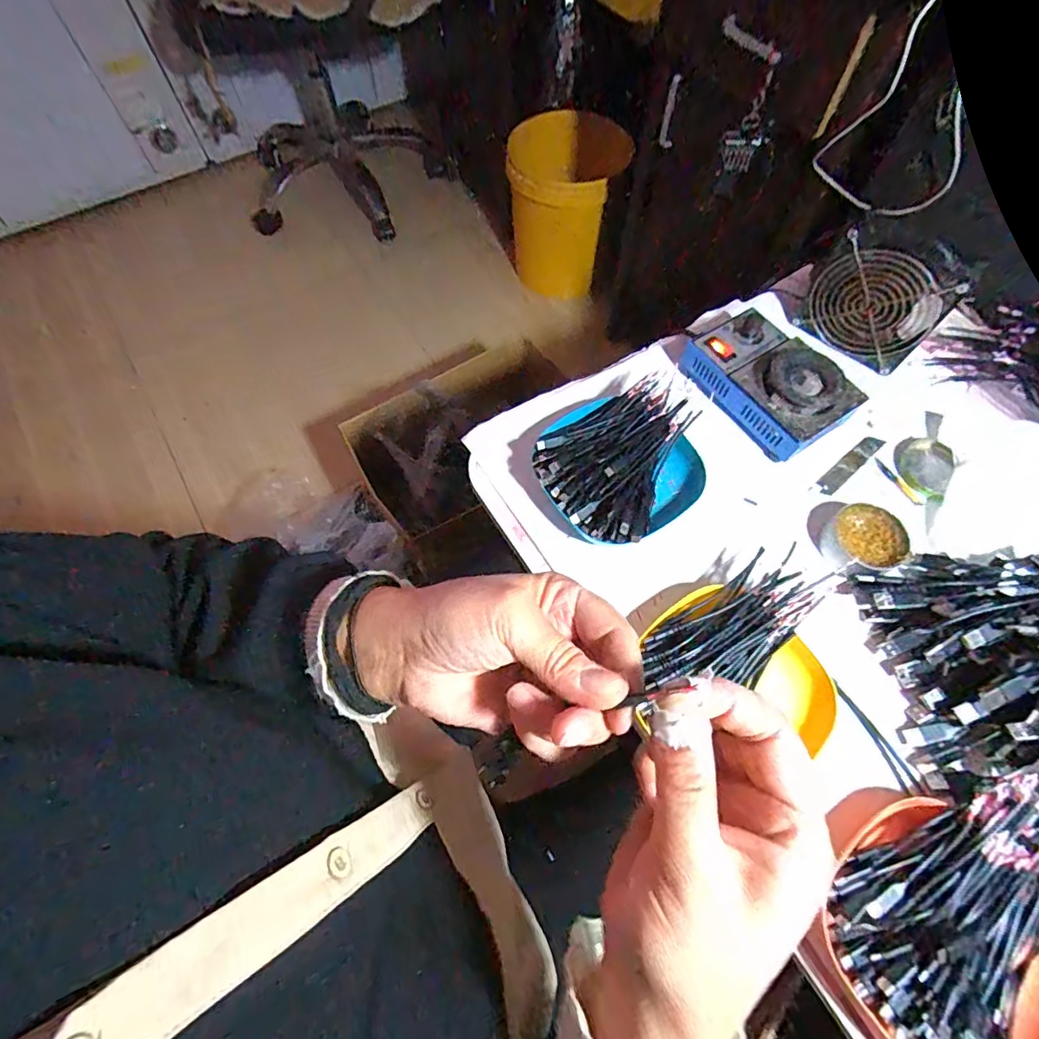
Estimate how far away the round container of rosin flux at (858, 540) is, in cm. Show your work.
Endpoints: (818, 540), (910, 540)
True size: about 8.2 cm
Size in pixels = 910 - 818 = 92 px
Focal length: about 520 px
Depth = focal length * true size / size in pixels = 520 * 8.2 / 92 = 46.3 cm
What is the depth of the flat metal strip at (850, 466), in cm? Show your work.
Endpoints: (820, 492), (878, 438)
True size: about 7.7 cm
Size in pixels = sqrt((878 - 820)^2 + (492 - 438)^2) = 79 px
Depth = focal length * true size / size in pixels = 520 * 7.7 / 79 = 50.7 cm
